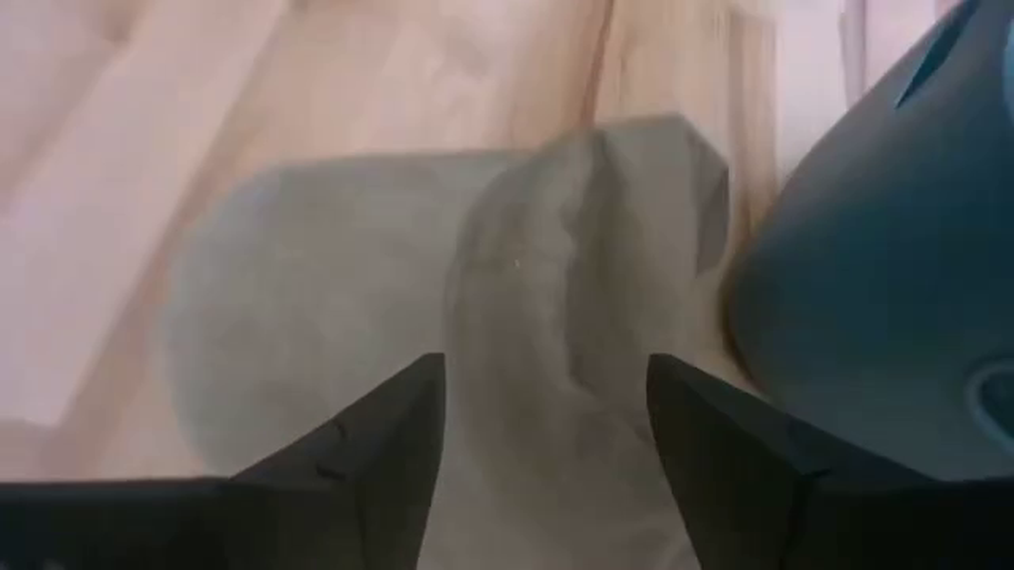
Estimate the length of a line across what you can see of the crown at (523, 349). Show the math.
Real span ≈ 19.0 cm
Edge pixels: (164, 366), (720, 340)
Span in pixels = √((720 − 164)² + (366 − 340)²) = 557 px
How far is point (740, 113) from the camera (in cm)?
25.6
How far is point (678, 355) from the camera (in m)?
0.129
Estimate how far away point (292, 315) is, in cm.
13.3
